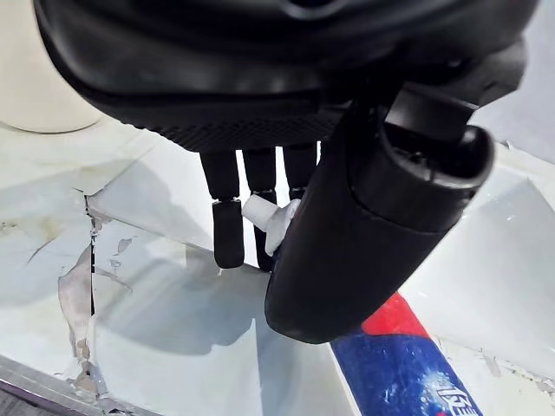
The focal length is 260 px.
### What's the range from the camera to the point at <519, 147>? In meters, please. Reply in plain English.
Measured from the camera, the point at <519, 147> is 0.508 m away.

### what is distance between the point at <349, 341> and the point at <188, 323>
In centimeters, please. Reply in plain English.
distance from the point at <349, 341> to the point at <188, 323> is roughly 9.2 cm

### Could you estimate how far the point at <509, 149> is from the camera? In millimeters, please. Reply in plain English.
Relative to the camera, the point at <509, 149> sits at a depth of 515 mm.

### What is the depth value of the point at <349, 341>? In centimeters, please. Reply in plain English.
The point at <349, 341> lies at roughly 11.2 cm from the camera.

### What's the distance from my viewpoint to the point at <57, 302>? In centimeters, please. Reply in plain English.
From the viewpoint of this photo, the point at <57, 302> is 13.6 cm away.

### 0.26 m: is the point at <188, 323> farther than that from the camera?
No

